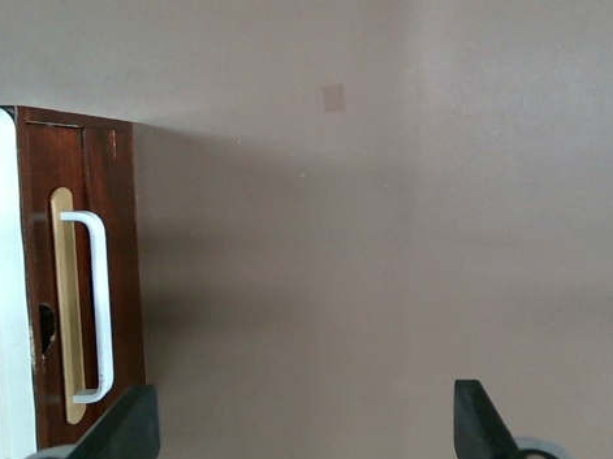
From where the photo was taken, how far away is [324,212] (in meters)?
0.592

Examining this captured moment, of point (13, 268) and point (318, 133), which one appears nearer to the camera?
point (13, 268)

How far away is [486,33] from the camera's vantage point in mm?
547

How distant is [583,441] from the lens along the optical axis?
2.040 feet

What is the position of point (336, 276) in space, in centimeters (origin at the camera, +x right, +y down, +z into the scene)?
(3.6, 5.5, 60.4)

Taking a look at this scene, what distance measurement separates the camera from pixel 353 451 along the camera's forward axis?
0.640 meters

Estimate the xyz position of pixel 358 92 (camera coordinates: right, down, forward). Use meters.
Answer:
(0.060, -0.156, 0.567)

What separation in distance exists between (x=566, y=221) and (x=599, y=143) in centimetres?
9.8

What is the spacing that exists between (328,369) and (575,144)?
15.65 inches

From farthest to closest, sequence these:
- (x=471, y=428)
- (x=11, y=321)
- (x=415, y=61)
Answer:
(x=415, y=61), (x=11, y=321), (x=471, y=428)

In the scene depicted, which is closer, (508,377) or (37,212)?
(37,212)

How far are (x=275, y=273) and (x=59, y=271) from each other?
0.243m

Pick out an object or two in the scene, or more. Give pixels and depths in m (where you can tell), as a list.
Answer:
- handle (102,302): 0.450 m
- drawer (115,276)

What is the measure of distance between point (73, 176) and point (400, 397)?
1.453 ft

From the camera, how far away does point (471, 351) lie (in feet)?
2.001

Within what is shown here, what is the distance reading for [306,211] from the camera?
0.593m

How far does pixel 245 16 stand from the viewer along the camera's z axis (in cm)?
56.1

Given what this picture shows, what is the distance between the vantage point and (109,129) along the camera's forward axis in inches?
21.05
